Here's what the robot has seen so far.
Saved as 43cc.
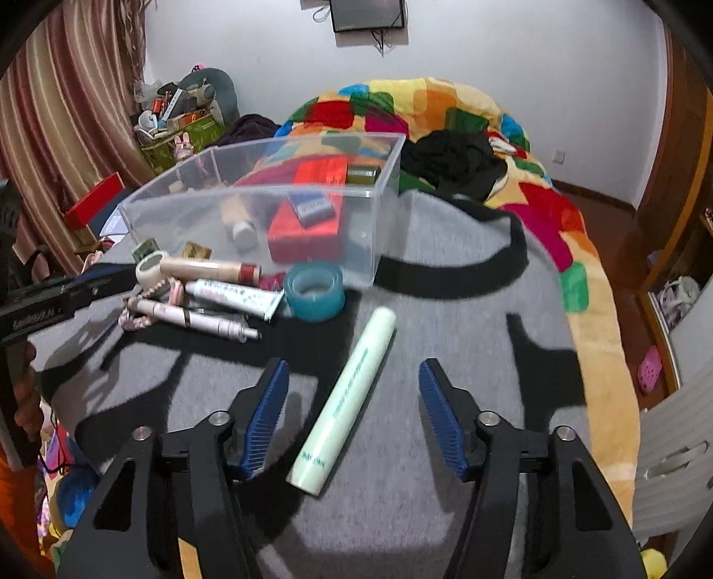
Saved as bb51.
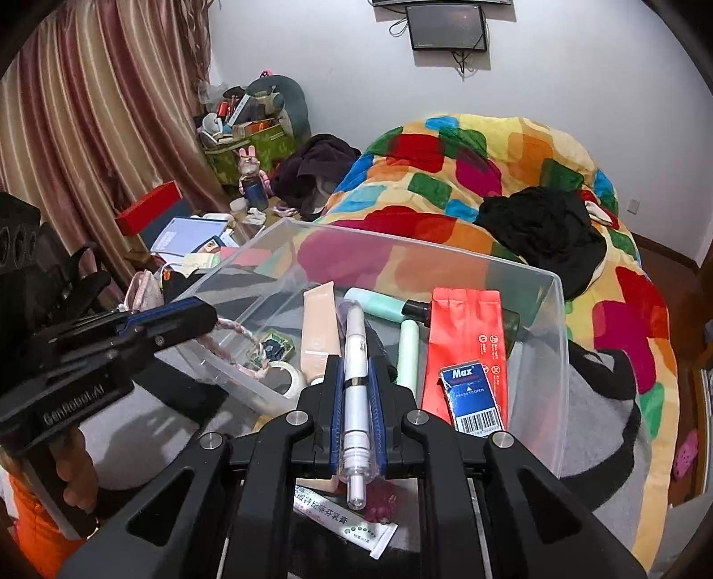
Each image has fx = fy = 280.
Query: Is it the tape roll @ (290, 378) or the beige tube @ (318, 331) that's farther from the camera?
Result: beige tube
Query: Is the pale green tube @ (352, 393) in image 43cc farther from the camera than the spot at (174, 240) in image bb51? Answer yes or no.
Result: no
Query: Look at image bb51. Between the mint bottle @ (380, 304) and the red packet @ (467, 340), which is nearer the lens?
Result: red packet
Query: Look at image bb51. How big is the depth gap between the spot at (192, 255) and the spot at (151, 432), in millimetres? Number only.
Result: 539
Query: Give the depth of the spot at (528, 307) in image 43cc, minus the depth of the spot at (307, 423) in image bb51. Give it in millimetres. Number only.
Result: 94
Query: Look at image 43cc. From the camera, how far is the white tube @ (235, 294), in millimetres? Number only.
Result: 173
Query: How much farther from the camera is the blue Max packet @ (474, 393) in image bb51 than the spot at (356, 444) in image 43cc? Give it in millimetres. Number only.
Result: 26
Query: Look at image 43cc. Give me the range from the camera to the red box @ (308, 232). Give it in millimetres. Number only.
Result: 171
